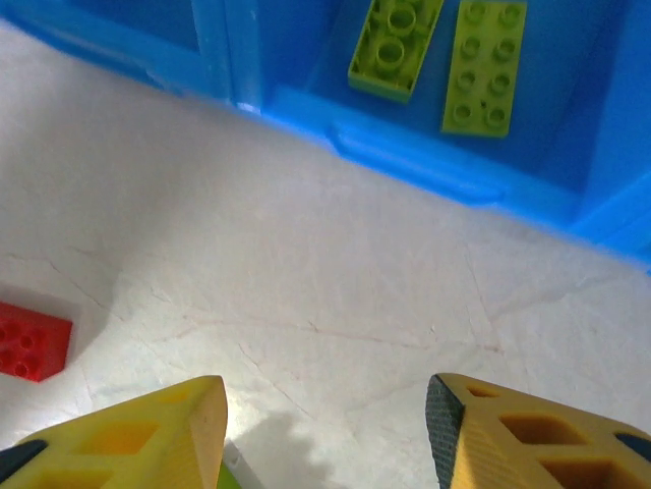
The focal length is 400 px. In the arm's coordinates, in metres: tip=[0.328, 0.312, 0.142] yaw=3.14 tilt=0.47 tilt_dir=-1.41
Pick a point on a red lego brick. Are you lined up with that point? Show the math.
Red lego brick: pixel (35, 338)
Where the gripper would land: (345, 310)
Gap right in the picture ≈ -0.169 m
Gap up in the picture ≈ -0.013 m
Picture right, in the arm's axes = (cos(yaw), sin(yaw)) = (cos(3.14), sin(3.14)) = (-1.000, 0.002)
Picture up, in the arm's axes = (-sin(yaw), cos(yaw)) = (-0.002, -1.000)
Move = gap right · picture right + gap up · picture up = -0.169 · (-1.000, 0.002) + (-0.013) · (-0.002, -1.000) = (0.169, 0.013) m
New position = tip + move = (0.328, 0.312) + (0.169, 0.013) = (0.497, 0.325) m
Length of the move = √(0.169² + 0.013²) = 0.169 m
Lined up (within 0.02 m)? 0.169 ≥ 0.02, so no
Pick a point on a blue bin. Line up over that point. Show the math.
Blue bin: pixel (571, 168)
Where the gripper would land: (345, 310)
Gap right in the picture ≈ 0.097 m
Gap up in the picture ≈ 0.066 m
Picture right, in the arm's axes = (cos(yaw), sin(yaw)) = (cos(3.14), sin(3.14)) = (-1.000, 0.002)
Picture up, in the arm's axes = (-sin(yaw), cos(yaw)) = (-0.002, -1.000)
Move = gap right · picture right + gap up · picture up = 0.097 · (-1.000, 0.002) + 0.066 · (-0.002, -1.000) = (-0.097, -0.066) m
New position = tip + move = (0.328, 0.312) + (-0.097, -0.066) = (0.231, 0.246) m
Length of the move = √((-0.097)² + (-0.066)²) = 0.117 m
Lined up already (within 0.02 m)? 0.117 ≥ 0.02, so no
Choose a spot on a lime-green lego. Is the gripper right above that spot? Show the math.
Lime-green lego: pixel (489, 25)
Where the gripper would land: (345, 310)
Gap right in the picture ≈ 0.072 m
Gap up in the picture ≈ 0.140 m
Picture right, in the arm's axes = (cos(yaw), sin(yaw)) = (cos(3.14), sin(3.14)) = (-1.000, 0.002)
Picture up, in the arm's axes = (-sin(yaw), cos(yaw)) = (-0.002, -1.000)
Move = gap right · picture right + gap up · picture up = 0.072 · (-1.000, 0.002) + 0.140 · (-0.002, -1.000) = (-0.072, -0.140) m
New position = tip + move = (0.328, 0.312) + (-0.072, -0.140) = (0.256, 0.172) m
Length of the move = √((-0.072)² + (-0.140)²) = 0.157 m
Lined up (within 0.02 m)? 0.157 ≥ 0.02, so no
